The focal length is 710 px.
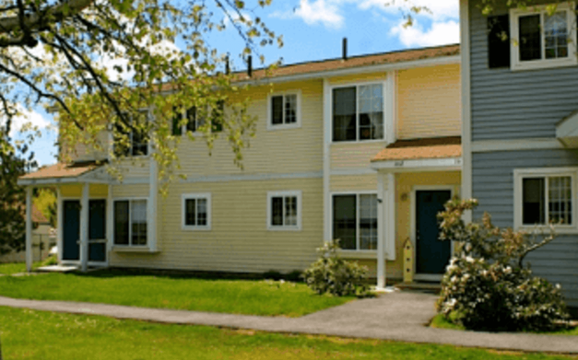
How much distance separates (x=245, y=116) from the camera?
10974 mm

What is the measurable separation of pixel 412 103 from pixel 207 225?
7.59 m

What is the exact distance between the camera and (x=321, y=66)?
21.1 meters

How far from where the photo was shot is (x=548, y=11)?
6.76 metres

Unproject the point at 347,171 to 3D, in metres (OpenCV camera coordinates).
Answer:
(1.60, -0.23, 19.09)

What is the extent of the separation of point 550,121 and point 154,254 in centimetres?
1422

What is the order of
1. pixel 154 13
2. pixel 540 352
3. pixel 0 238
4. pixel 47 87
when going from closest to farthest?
pixel 154 13
pixel 540 352
pixel 47 87
pixel 0 238

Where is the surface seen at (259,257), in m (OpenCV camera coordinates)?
(-0.87, 2.29, 20.94)

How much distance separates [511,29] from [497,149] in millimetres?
2276

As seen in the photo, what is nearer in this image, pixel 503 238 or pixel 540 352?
pixel 540 352

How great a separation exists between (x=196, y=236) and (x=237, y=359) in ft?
43.9

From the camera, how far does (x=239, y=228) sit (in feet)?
70.2

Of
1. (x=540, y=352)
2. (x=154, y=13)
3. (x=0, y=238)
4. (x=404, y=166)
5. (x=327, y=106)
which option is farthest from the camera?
(x=0, y=238)

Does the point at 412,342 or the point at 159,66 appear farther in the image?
the point at 412,342

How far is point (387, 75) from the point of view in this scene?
18.4 m

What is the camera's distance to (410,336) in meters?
10.8

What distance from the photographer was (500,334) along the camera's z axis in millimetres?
10839

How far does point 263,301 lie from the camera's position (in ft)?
48.7

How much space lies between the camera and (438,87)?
59.2 ft

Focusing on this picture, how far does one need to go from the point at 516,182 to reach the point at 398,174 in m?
5.25

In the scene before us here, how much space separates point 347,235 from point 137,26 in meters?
11.8

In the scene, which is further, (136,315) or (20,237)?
(20,237)

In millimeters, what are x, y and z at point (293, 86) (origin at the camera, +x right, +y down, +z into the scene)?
(134, -2734, 20492)
